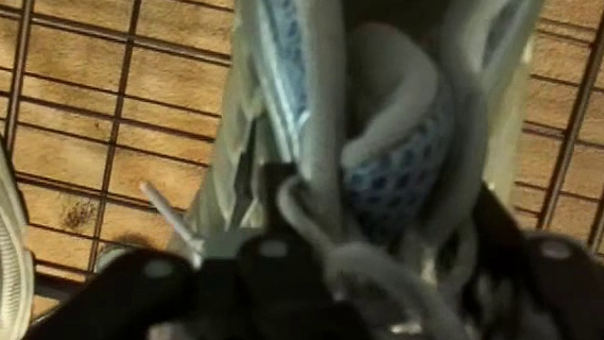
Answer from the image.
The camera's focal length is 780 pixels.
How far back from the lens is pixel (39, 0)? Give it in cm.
55.1 centimeters
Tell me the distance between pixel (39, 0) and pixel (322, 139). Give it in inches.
18.0 inches
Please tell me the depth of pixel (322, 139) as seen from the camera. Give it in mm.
155 millimeters
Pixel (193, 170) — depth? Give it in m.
0.582 meters
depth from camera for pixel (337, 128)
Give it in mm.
156 millimeters
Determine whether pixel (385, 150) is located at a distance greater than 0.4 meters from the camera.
no
